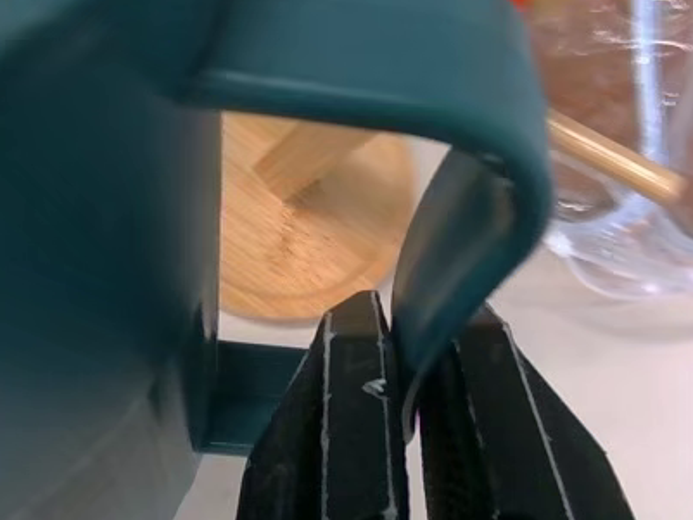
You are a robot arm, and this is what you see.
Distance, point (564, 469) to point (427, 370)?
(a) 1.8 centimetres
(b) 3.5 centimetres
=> a
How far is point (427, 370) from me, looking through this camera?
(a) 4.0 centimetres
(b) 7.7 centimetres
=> b
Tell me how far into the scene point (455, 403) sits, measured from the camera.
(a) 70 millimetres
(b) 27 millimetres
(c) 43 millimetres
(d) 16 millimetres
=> a
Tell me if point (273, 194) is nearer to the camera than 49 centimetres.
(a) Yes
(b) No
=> a
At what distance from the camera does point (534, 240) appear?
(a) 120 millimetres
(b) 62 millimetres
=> b
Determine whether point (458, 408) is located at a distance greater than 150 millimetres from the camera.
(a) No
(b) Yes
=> a
